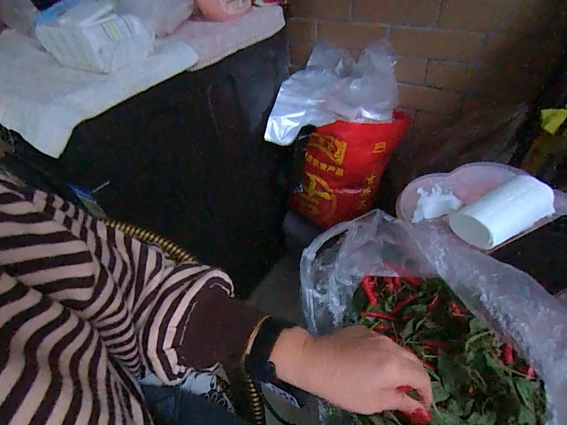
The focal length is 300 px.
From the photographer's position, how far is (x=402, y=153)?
74.9cm

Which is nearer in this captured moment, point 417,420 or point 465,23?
point 417,420

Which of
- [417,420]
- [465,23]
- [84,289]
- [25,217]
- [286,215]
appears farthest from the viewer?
[286,215]

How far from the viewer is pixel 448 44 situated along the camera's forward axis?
671 mm

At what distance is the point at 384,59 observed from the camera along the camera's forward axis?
748mm

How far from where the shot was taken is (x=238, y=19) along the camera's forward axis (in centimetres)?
62.2

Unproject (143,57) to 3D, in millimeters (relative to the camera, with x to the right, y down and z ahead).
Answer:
(-227, -252, 494)

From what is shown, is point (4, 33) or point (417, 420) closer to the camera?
point (417, 420)

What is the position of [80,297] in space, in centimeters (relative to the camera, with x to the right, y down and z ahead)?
(-13.7, 5.8, 20.6)

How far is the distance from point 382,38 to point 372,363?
0.733m

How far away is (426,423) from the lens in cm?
29.6

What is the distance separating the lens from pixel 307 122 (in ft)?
2.565

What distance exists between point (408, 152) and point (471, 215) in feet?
1.297

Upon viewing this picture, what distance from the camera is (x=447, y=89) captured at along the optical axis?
708 mm

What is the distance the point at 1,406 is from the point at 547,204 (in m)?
0.568

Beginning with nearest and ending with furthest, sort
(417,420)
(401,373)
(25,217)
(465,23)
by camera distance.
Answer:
(25,217) < (401,373) < (417,420) < (465,23)

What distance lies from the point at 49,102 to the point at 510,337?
0.583 metres

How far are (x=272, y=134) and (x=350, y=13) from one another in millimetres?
354

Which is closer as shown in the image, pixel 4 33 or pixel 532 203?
pixel 532 203

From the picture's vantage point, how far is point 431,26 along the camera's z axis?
667 millimetres

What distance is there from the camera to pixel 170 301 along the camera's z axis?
0.996 ft

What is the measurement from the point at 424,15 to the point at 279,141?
0.417 meters

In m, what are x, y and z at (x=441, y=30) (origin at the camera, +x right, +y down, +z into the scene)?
(0.345, -0.398, 0.664)
